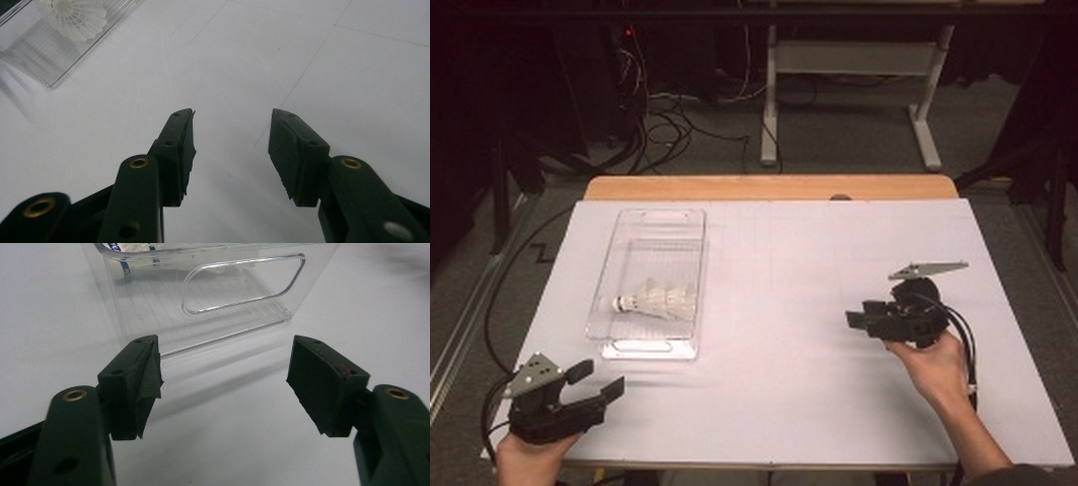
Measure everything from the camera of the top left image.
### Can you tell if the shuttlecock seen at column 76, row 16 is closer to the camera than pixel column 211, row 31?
no

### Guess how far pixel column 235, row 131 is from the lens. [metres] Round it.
0.18 m

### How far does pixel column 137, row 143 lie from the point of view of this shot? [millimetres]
194 mm

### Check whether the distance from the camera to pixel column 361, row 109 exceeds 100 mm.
yes

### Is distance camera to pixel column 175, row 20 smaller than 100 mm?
no

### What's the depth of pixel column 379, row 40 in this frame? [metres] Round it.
0.18 m

